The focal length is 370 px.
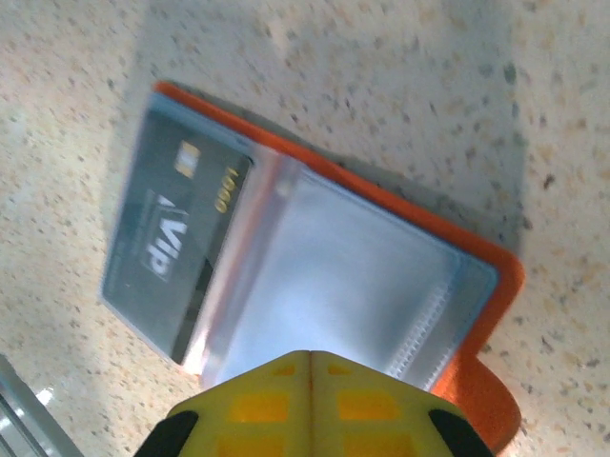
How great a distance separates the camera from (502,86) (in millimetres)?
96

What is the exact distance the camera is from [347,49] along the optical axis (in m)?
0.114

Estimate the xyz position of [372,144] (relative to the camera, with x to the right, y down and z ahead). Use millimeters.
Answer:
(20, -27, 114)

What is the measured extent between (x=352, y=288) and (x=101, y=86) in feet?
0.472

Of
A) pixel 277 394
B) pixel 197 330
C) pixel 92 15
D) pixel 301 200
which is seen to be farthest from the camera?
pixel 92 15

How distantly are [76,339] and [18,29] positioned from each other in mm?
162

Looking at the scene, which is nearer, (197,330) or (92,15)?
(197,330)

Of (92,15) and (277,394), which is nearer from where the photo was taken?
(277,394)

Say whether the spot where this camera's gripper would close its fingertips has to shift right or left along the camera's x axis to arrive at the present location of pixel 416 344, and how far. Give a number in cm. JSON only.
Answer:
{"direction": "right", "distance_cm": 3.0}

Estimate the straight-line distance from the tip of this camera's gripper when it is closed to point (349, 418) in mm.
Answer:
22

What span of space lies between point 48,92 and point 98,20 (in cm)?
4.9

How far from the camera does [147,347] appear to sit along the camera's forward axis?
0.172 m

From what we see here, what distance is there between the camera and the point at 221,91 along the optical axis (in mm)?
137

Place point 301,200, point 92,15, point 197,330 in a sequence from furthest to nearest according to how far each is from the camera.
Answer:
1. point 92,15
2. point 197,330
3. point 301,200

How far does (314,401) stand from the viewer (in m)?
0.066

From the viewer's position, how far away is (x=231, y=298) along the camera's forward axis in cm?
13.2

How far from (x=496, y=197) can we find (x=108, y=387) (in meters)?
0.198

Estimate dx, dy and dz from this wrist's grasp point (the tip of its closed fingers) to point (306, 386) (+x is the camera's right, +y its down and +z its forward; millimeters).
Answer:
(-1, -5, -21)

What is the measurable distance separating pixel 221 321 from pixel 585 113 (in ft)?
0.409

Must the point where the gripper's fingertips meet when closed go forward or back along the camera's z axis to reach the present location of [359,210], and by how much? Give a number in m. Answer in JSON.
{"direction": "forward", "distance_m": 0.019}

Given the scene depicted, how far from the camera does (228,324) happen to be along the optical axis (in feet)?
0.442

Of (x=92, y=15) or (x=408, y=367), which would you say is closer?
(x=408, y=367)

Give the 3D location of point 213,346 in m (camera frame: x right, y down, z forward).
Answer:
(-0.035, 0.043, 0.141)

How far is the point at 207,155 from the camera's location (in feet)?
0.424

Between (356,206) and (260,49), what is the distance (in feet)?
0.212

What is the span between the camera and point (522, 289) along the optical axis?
100 millimetres

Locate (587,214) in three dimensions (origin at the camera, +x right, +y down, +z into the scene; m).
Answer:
(0.070, -0.004, 0.091)
